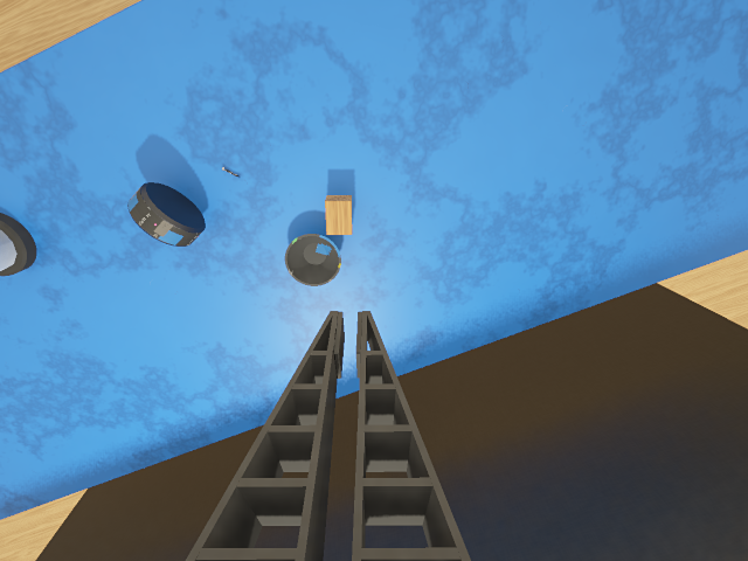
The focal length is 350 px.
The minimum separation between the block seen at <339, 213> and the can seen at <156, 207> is 16 cm.
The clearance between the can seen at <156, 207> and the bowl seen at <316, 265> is 11 cm.
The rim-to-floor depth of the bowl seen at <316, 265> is 3 cm.
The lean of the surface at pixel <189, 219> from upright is 0°.
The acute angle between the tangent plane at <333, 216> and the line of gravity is 90°.
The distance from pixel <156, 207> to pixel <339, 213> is 22 cm.
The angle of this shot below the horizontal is 66°.
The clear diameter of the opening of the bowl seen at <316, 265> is 7 cm.
